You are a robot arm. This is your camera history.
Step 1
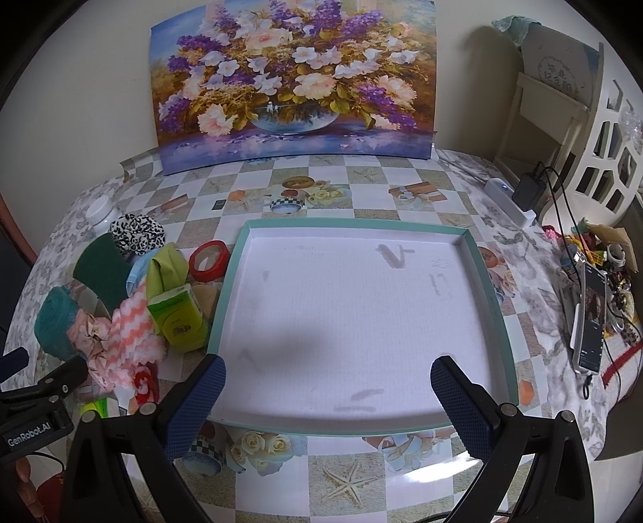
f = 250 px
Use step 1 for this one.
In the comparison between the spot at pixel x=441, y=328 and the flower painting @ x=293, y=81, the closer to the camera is the spot at pixel x=441, y=328.
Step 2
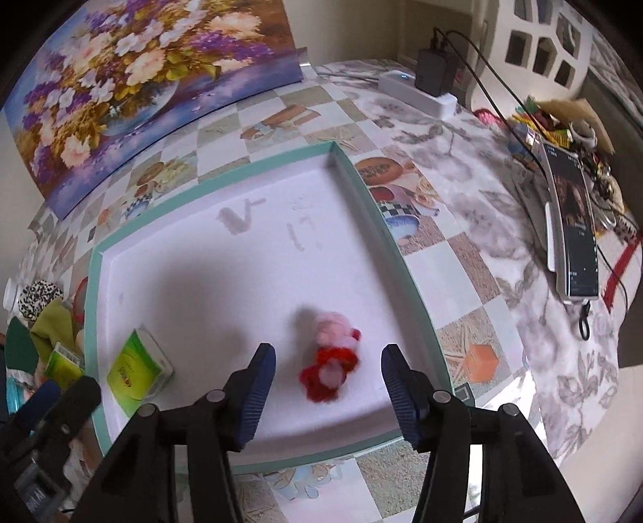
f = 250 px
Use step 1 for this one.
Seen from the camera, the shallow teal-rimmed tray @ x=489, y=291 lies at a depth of 23.8 cm.
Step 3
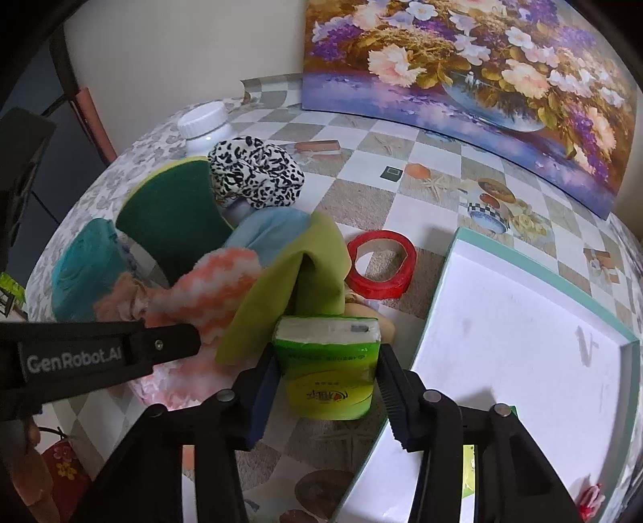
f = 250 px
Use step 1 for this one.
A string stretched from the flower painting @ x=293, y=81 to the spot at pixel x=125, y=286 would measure 43.6 cm.
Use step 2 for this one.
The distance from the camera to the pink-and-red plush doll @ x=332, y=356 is 14.8 cm.
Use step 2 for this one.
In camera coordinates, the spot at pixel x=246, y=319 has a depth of 17.4 cm.
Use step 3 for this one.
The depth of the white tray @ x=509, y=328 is 15.1 cm.
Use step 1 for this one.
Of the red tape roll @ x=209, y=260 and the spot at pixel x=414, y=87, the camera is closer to the red tape roll @ x=209, y=260.
